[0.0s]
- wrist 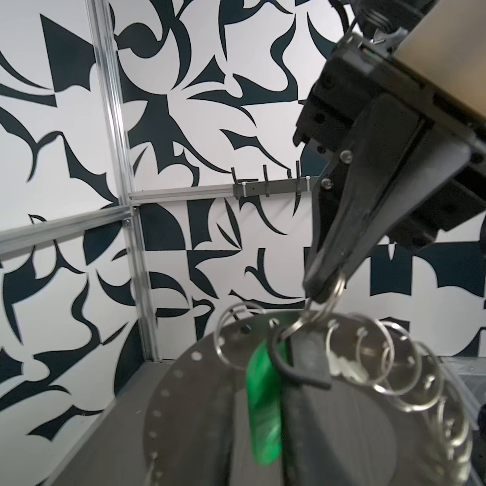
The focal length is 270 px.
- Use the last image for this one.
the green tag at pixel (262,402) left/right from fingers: 0.1 inches right
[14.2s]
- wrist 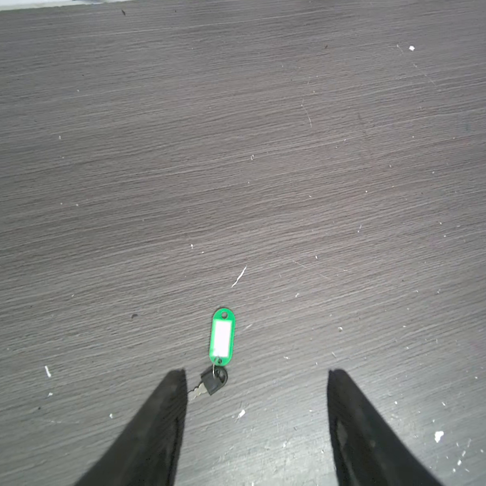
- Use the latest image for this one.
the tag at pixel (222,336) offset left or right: 1.1 inches left
